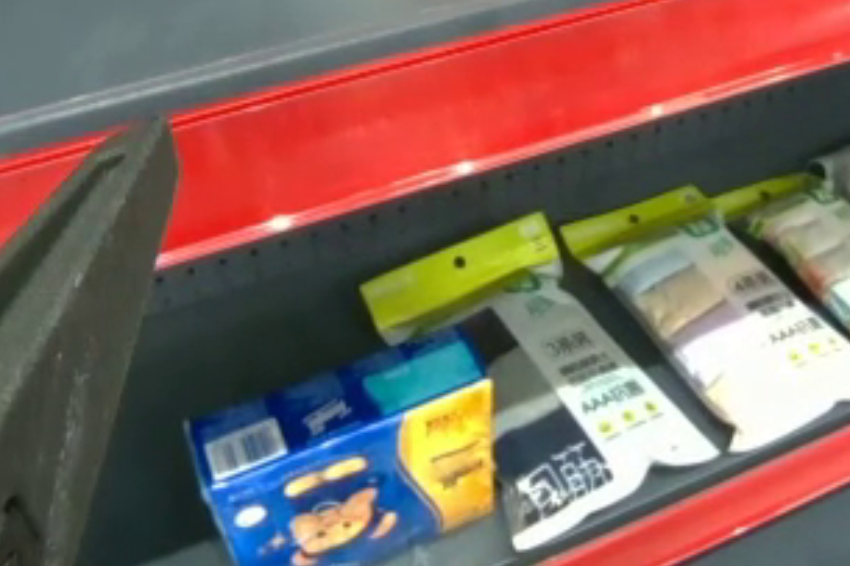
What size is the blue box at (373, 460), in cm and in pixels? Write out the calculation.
Physical span ≈ 16.0 cm
Endpoints: (215, 518), (493, 417)
Apparent span = √((493 − 215)² + (518 − 417)²) = 296 px
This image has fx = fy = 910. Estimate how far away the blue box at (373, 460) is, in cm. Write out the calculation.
Distance from the camera = focal length × physical span ÷ apparent span = 910 × 16.0 ÷ 296 = 49.2 cm
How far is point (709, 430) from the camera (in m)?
0.616
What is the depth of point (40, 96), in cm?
24.2
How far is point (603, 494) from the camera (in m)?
0.572
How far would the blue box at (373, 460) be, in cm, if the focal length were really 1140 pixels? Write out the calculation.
Distance from the camera = focal length × physical span ÷ apparent span = 1140 × 16.0 ÷ 296 = 61.6 cm
